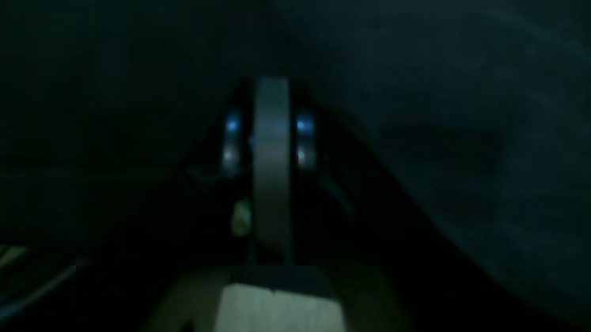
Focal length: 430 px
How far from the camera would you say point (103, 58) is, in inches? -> 7.0in.
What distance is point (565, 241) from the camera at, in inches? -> 6.2in.
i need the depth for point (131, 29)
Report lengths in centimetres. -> 17.0cm.
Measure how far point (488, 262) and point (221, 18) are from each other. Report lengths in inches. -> 5.4in.
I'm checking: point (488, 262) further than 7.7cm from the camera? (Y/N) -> Y.
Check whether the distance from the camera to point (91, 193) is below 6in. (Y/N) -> N.
